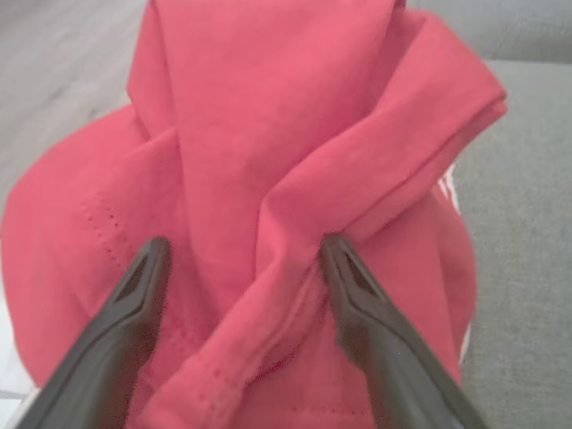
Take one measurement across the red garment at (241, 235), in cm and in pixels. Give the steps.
Real span ~ 16.1 cm
Edge pixels: (1, 235), (467, 235)
Span in pixels = 467 - 1 = 466 px
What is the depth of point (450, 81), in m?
0.10
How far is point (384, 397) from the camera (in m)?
0.07
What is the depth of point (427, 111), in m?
0.10
